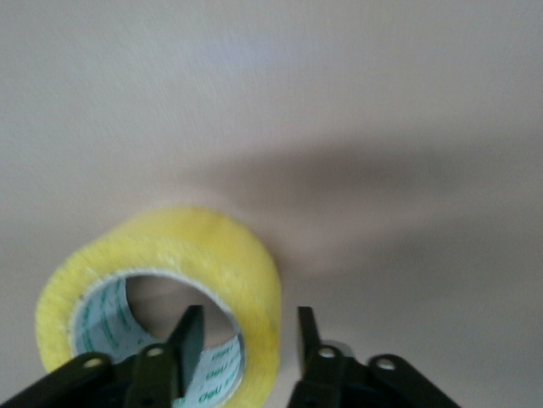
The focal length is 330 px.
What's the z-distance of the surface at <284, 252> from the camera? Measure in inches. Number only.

7.3

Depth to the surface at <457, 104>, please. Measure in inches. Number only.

6.3

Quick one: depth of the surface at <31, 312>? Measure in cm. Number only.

20.5

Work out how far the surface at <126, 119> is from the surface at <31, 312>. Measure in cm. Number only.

13.9

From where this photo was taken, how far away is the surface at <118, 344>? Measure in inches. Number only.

6.9

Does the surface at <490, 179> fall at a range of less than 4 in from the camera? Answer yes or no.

No

